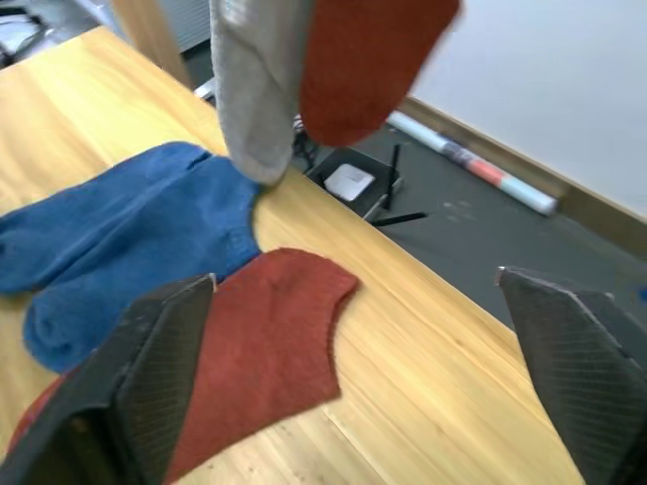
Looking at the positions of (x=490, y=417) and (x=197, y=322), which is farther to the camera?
(x=490, y=417)

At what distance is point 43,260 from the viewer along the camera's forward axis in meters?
0.27

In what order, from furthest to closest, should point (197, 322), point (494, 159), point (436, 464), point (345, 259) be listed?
point (494, 159)
point (345, 259)
point (436, 464)
point (197, 322)

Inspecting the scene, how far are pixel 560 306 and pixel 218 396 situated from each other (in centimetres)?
19.0

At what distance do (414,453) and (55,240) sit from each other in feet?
0.90

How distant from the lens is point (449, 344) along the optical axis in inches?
8.93

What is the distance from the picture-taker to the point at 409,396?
213 millimetres

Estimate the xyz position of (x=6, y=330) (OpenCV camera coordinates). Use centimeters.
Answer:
(-21.2, 5.8, 26.1)

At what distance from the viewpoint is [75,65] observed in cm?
46.2

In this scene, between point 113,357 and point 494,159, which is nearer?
point 113,357

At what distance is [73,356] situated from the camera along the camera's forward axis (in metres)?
0.23

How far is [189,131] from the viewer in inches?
14.27

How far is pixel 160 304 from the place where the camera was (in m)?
0.07

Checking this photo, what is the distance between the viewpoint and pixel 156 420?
0.224ft

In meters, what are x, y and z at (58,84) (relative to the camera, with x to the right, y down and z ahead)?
(-0.302, -0.179, 0.440)

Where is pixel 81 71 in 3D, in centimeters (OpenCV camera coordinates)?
(-28.2, -19.9, 45.1)

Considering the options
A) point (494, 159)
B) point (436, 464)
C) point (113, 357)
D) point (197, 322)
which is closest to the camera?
point (113, 357)

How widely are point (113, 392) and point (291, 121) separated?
24.9cm

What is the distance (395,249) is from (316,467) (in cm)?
13.8

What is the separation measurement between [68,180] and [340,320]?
27.3 cm

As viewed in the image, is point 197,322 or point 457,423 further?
point 457,423

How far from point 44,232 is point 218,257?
0.13 m

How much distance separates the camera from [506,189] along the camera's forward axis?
1086 millimetres
